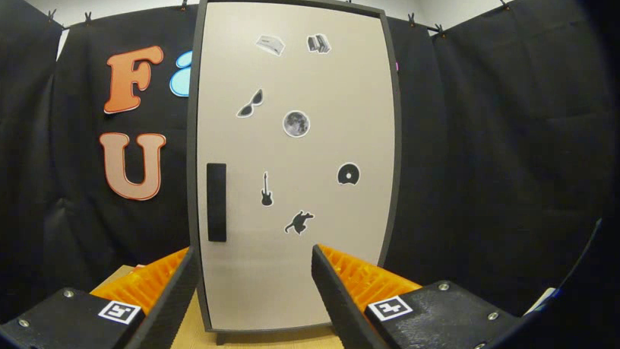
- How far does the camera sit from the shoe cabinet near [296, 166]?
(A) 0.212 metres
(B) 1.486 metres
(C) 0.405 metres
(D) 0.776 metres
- (C) 0.405 metres
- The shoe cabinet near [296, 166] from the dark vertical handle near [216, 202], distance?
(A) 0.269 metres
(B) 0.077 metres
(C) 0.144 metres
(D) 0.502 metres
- (C) 0.144 metres
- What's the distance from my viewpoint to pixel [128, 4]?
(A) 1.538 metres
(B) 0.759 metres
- (B) 0.759 metres
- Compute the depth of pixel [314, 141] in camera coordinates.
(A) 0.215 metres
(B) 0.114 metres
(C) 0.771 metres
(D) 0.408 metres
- (D) 0.408 metres
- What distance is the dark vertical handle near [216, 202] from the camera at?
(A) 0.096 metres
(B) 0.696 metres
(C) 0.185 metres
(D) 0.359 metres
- (D) 0.359 metres
